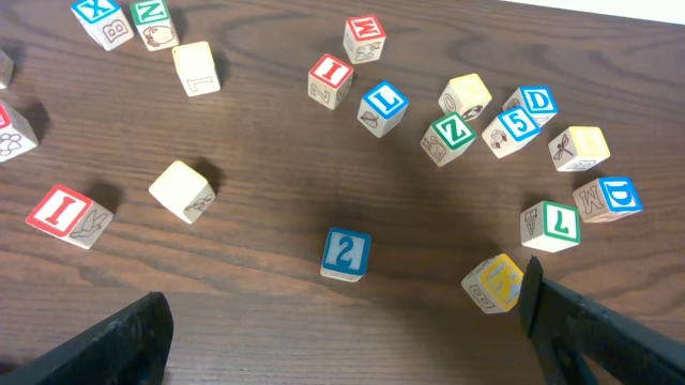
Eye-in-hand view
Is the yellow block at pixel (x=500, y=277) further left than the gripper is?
No.

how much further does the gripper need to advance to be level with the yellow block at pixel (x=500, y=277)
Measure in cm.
About 12.6 cm.

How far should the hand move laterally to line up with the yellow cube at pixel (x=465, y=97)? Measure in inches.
4.3 in right.

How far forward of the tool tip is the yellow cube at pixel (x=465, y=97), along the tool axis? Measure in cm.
About 24.1 cm.

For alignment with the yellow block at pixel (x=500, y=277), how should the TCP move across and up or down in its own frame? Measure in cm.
11.3 cm right, then 8.6 cm down.

